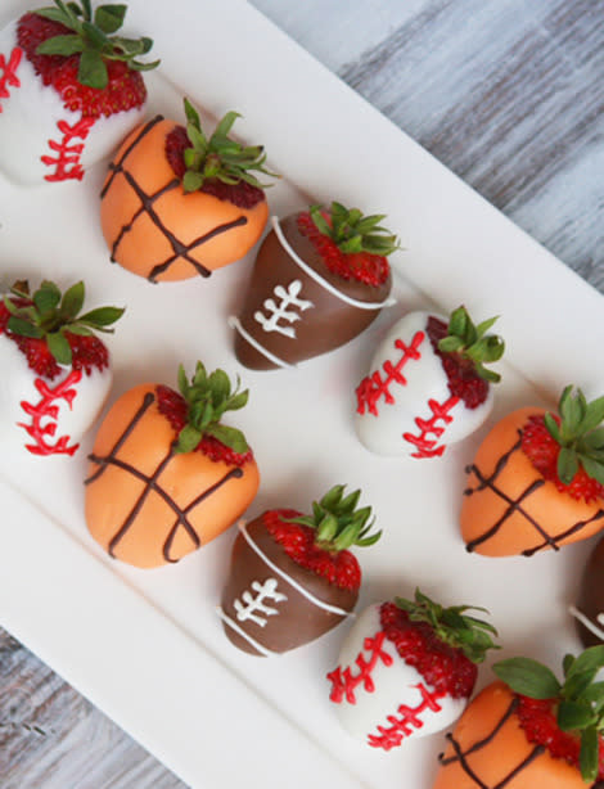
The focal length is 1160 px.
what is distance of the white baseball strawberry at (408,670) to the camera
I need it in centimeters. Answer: 27.1 cm.
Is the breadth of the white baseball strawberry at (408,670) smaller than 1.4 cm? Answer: no
